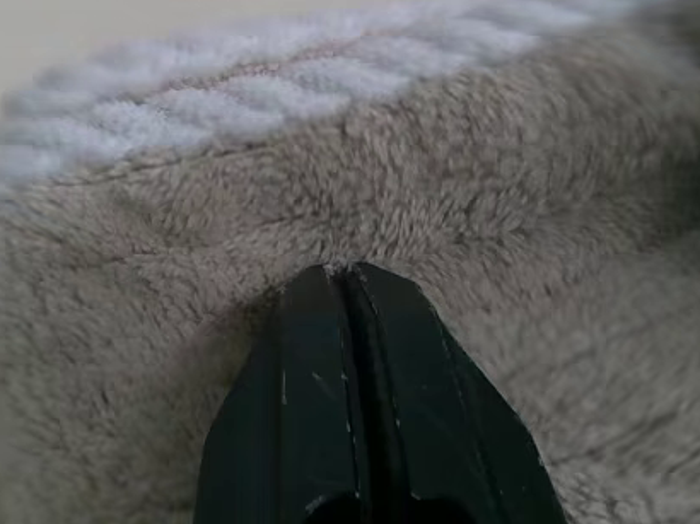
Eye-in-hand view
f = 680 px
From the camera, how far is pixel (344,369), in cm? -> About 7.1 centimetres.
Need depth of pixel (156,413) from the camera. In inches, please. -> Depth: 3.3 inches.
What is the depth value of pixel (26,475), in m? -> About 0.078 metres from the camera.
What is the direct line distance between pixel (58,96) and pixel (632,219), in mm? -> It's about 91 millimetres.
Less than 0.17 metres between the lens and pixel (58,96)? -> Yes.
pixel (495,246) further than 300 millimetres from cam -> No.
